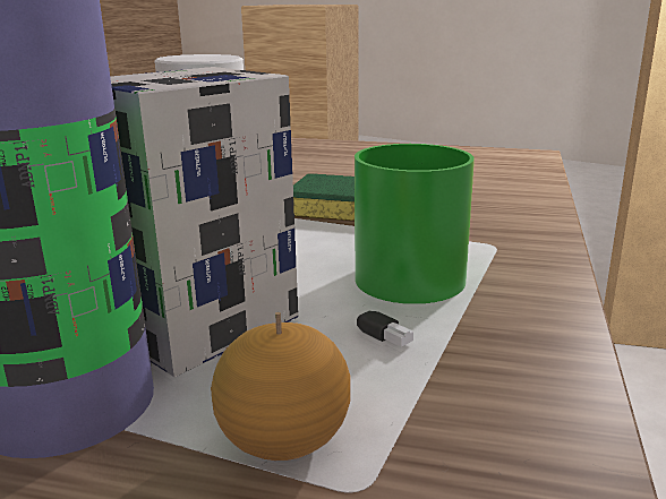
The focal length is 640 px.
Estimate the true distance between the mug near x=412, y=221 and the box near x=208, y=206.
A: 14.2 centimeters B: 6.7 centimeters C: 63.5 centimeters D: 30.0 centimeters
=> A: 14.2 centimeters
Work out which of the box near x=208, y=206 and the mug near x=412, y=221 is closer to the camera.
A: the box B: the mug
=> A: the box
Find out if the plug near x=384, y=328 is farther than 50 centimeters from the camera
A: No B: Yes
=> A: No
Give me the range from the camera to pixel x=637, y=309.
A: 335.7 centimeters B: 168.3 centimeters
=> B: 168.3 centimeters
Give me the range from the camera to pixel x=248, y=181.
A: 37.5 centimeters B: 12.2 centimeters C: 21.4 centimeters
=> A: 37.5 centimeters
